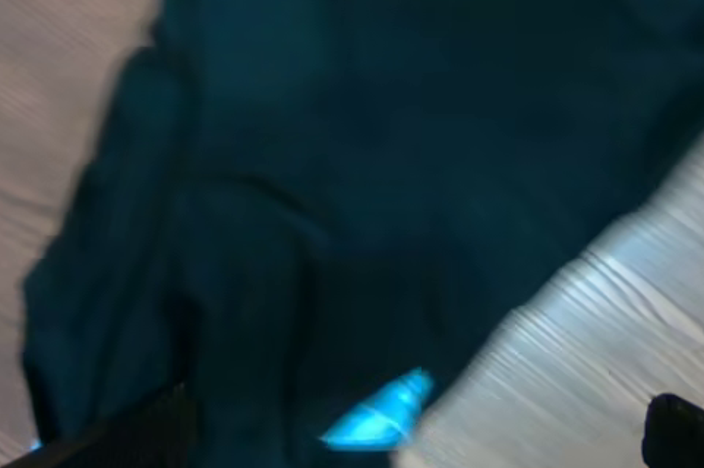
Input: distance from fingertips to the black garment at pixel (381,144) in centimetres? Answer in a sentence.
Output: The separation between the fingertips and the black garment at pixel (381,144) measures 16.3 cm.
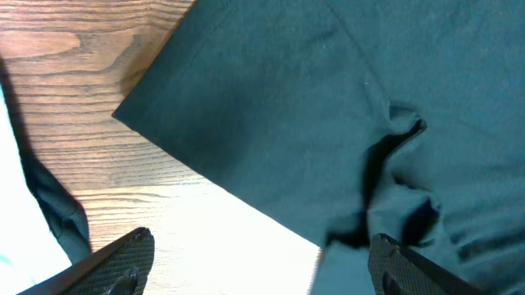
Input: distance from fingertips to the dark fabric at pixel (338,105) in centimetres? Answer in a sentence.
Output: The separation between the fingertips and the dark fabric at pixel (338,105) measures 15.7 cm.
